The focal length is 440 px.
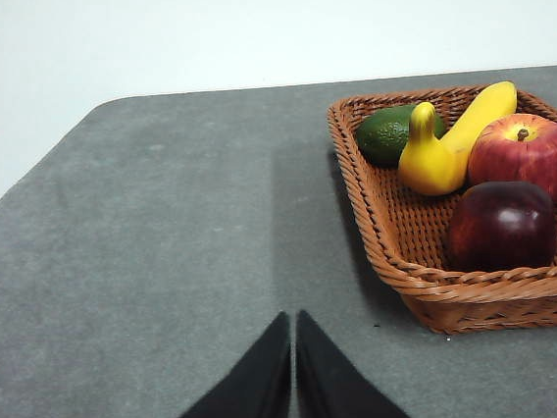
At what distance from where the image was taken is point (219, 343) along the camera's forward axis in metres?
0.27

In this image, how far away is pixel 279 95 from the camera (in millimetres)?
678

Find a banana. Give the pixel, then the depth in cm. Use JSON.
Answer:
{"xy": [479, 115], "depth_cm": 38.2}

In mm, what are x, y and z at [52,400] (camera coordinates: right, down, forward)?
(-123, 105, 247)

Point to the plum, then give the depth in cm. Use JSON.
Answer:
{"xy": [501, 225], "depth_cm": 24.7}

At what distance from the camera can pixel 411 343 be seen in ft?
0.85

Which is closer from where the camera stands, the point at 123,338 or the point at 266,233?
the point at 123,338

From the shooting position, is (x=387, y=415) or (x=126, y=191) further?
(x=126, y=191)

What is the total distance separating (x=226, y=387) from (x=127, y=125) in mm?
590

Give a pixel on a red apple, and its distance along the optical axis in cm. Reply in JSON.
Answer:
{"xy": [522, 150], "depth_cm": 30.2}

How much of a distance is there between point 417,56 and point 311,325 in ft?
2.21

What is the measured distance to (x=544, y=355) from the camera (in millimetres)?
243

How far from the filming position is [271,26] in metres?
0.67

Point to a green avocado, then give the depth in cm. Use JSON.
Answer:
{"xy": [389, 133], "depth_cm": 40.0}

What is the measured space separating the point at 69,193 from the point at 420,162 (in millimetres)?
338

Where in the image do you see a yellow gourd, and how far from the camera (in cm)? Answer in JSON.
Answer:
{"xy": [425, 158], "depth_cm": 31.6}

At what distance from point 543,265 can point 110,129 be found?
0.54 meters

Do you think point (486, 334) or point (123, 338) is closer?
point (486, 334)

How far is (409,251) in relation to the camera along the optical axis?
31.5 centimetres

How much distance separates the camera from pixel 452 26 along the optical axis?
0.67 m

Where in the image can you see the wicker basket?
[385,217]

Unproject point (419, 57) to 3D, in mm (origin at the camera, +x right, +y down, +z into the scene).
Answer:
(219, -236, 695)

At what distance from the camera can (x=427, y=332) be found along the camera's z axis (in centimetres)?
26.4
